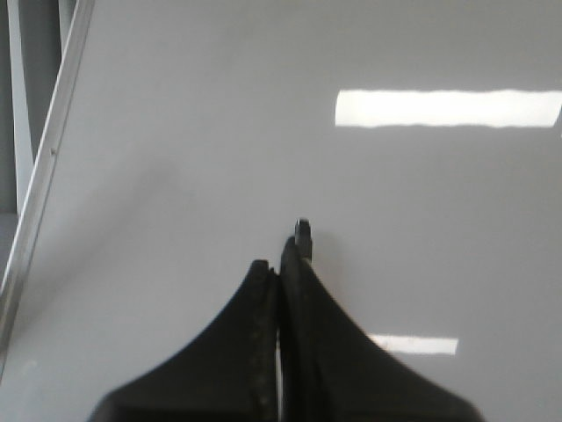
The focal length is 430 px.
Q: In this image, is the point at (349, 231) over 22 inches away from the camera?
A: No.
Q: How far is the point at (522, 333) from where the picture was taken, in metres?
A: 0.369 metres.
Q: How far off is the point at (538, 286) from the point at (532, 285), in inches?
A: 0.2 inches.
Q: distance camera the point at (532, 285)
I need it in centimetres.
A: 37.9 centimetres.
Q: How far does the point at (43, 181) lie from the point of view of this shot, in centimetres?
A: 42.3 centimetres.
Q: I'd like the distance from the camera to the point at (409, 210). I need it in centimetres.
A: 39.8 centimetres.
